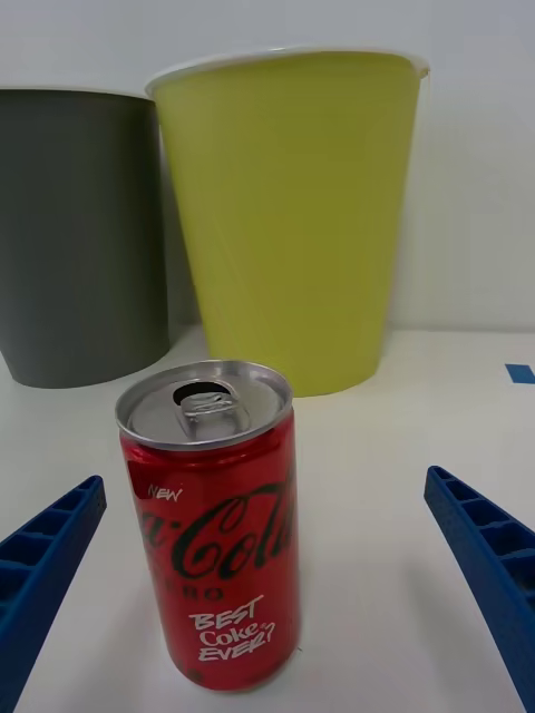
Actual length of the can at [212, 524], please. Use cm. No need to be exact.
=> Probably 11 cm.
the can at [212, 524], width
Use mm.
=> roughly 48 mm
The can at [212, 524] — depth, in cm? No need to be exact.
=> 12 cm.
